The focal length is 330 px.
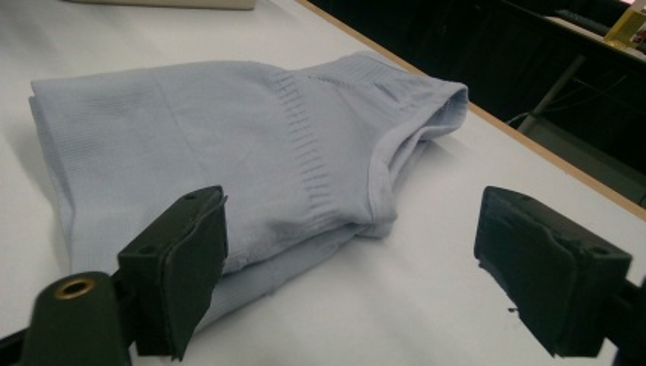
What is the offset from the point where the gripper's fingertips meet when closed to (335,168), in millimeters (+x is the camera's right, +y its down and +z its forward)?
(-1, -14, 68)

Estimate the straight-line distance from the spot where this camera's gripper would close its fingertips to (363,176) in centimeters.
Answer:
7.2

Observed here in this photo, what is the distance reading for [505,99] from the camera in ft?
5.230

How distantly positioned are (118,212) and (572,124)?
175.9 centimetres

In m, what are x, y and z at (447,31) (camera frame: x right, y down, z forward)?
(0.548, -0.665, 1.447)

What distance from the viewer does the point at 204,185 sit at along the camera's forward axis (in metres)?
0.156

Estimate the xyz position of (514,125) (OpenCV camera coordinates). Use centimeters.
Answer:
(92.4, -27.4, 158.8)

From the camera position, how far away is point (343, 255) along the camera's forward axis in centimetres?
18.7

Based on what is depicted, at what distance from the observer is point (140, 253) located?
6.3cm

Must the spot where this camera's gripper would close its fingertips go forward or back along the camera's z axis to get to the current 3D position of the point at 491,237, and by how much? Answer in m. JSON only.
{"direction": "back", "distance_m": 0.022}

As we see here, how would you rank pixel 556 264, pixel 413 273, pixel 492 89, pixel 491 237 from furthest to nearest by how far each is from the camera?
pixel 492 89, pixel 413 273, pixel 491 237, pixel 556 264

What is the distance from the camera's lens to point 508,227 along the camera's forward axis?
8.3 cm

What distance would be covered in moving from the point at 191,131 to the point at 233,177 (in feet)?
0.129

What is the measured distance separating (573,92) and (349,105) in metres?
1.569

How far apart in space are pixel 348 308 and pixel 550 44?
166.1 cm

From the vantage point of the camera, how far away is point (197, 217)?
0.256 feet

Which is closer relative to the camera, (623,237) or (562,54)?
(623,237)

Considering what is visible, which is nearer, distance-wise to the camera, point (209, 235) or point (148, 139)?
point (209, 235)

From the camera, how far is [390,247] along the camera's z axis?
0.663ft

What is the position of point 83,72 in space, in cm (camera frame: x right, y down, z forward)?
(-17.4, -8.0, 23.9)

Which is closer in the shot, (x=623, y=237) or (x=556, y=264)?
(x=556, y=264)

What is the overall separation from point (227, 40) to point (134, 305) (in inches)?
13.87

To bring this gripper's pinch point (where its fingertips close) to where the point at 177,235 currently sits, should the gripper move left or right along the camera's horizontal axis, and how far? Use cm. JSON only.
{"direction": "left", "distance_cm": 3.9}

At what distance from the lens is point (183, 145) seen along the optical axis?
0.171 metres

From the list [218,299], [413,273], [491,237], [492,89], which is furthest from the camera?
[492,89]

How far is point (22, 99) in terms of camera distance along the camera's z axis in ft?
0.661

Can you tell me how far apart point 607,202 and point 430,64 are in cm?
138.8
